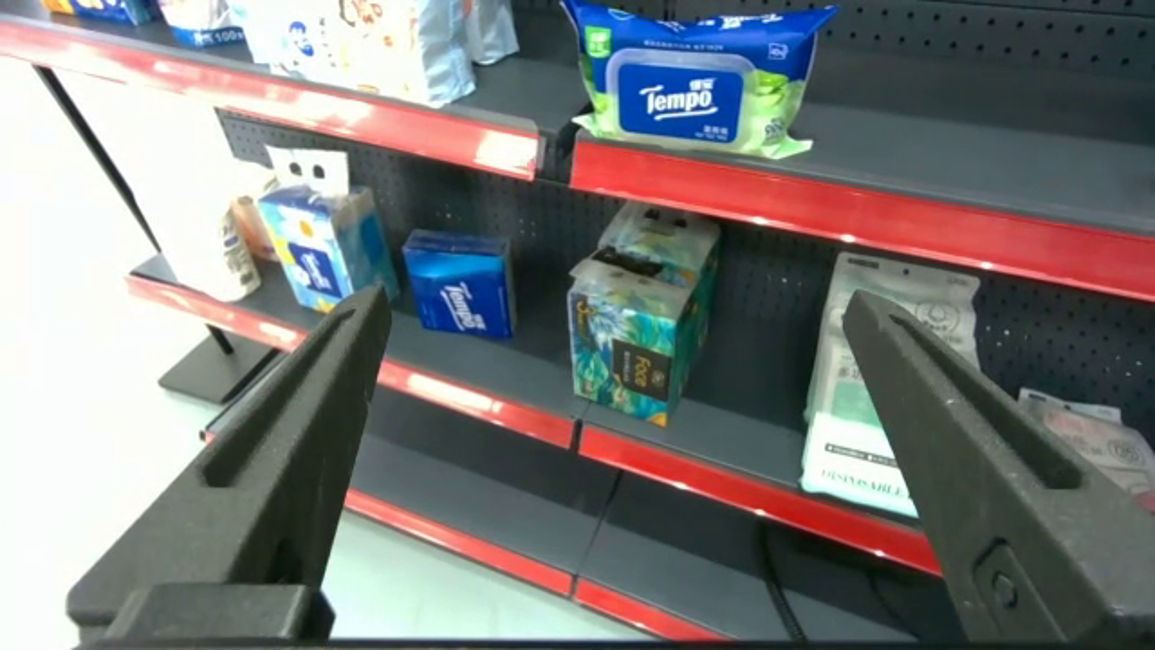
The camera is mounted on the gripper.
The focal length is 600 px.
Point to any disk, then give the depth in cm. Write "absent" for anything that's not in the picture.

absent

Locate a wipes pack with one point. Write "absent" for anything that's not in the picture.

(695, 82)

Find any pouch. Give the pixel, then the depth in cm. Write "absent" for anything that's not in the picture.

(847, 419), 68.6 cm

